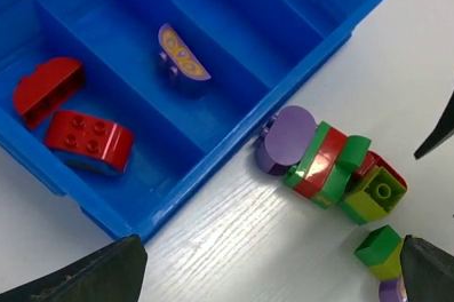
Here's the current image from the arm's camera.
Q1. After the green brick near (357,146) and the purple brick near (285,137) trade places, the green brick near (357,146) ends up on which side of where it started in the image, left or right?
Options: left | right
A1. left

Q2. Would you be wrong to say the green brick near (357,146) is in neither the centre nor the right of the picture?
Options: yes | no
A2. yes

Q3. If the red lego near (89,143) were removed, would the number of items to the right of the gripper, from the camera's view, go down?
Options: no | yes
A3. no

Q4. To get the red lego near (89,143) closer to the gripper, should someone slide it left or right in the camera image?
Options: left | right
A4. right

